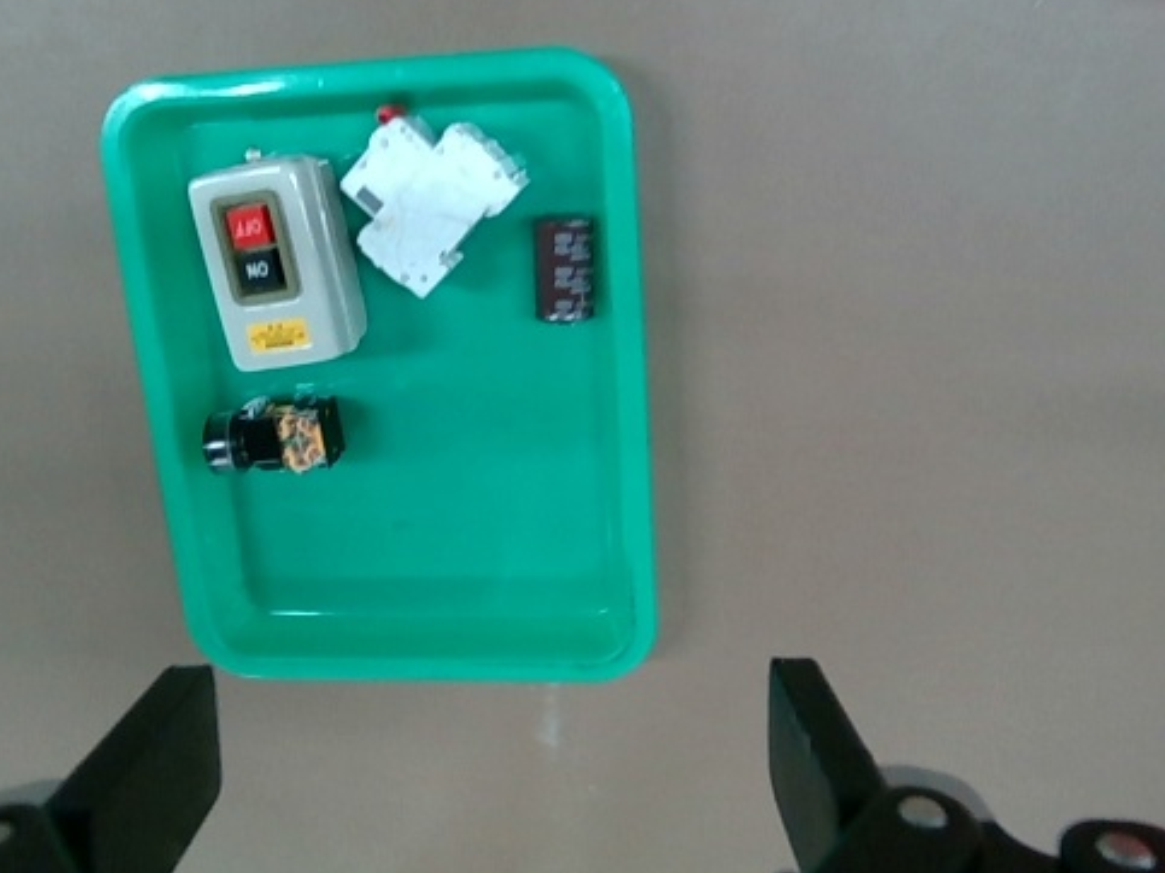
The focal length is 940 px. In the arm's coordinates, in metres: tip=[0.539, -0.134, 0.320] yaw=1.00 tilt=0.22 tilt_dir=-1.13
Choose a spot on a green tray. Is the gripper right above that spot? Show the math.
Green tray: pixel (575, 536)
Going straight down, the gripper lands at: (609, 286)
Gap right in the image ~ -0.021 m
Gap up in the image ~ -0.147 m
Image right, in the arm's axes = (cos(yaw), sin(yaw)) = (cos(1.00), sin(1.00)) = (0.540, 0.841)
Image up, in the arm's axes = (-sin(yaw), cos(yaw)) = (-0.841, 0.540)
Move = gap right * image right + gap up * image up = -0.021 * (0.540, 0.841) + (-0.147) * (-0.841, 0.540) = (0.112, -0.097) m
New position = tip + move = (0.539, -0.134) + (0.112, -0.097) = (0.651, -0.231) m
Length of the move = sqrt(0.112**2 + (-0.097)**2) = 0.148 m
Lined up (within 0.02 m)? 0.148 >= 0.02, so no
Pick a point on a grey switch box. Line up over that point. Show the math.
Grey switch box: pixel (273, 259)
Going straight down, the gripper lands at: (609, 286)
Gap right in the image ~ -0.157 m
Gap up in the image ~ 0.017 m
Image right, in the arm's axes = (cos(yaw), sin(yaw)) = (cos(1.00), sin(1.00)) = (0.540, 0.841)
Image up, in the arm's axes = (-sin(yaw), cos(yaw)) = (-0.841, 0.540)
Move = gap right * image right + gap up * image up = -0.157 * (0.540, 0.841) + 0.017 * (-0.841, 0.540) = (-0.099, -0.123) m
New position = tip + move = (0.539, -0.134) + (-0.099, -0.123) = (0.440, -0.257) m
Length of the move = sqrt((-0.099)**2 + (-0.123)**2) = 0.158 m
Already lined up (within 0.02 m)? 0.158 >= 0.02, so no
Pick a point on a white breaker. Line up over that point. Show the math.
White breaker: pixel (432, 198)
Going straight down, the gripper lands at: (609, 286)
Gap right in the image ~ -0.083 m
Gap up in the image ~ 0.043 m
Image right, in the arm's axes = (cos(yaw), sin(yaw)) = (cos(1.00), sin(1.00)) = (0.540, 0.841)
Image up, in the arm's axes = (-sin(yaw), cos(yaw)) = (-0.841, 0.540)
Move = gap right * image right + gap up * image up = -0.083 * (0.540, 0.841) + 0.043 * (-0.841, 0.540) = (-0.081, -0.047) m
New position = tip + move = (0.539, -0.134) + (-0.081, -0.047) = (0.458, -0.181) m
Length of the move = sqrt((-0.081)**2 + (-0.047)**2) = 0.094 m
Already lined up (within 0.02 m)? 0.094 >= 0.02, so no
